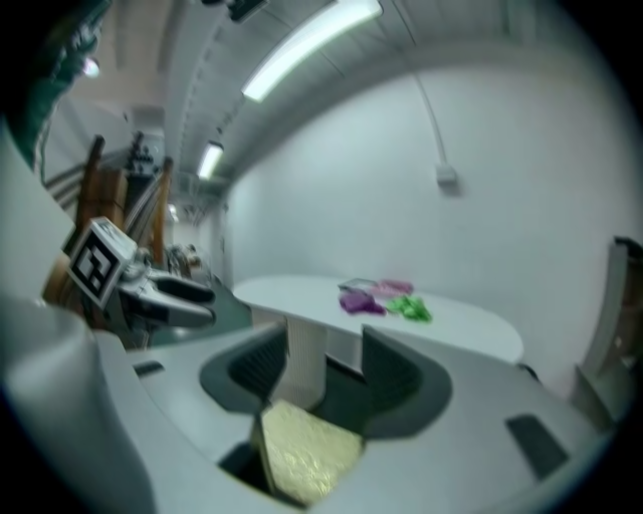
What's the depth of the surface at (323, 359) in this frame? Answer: It's 0.725 metres away.
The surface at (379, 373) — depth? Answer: About 0.067 metres from the camera.
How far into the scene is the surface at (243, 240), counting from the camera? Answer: Looks like 2.087 metres.
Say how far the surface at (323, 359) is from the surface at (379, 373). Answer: Somewhere around 0.834 metres.
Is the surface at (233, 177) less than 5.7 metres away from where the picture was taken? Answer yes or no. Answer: Yes.
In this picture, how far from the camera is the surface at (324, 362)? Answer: Roughly 0.729 metres from the viewpoint.
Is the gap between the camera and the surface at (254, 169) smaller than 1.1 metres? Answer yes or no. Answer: No.
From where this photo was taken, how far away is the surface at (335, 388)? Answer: It's 0.877 metres away.
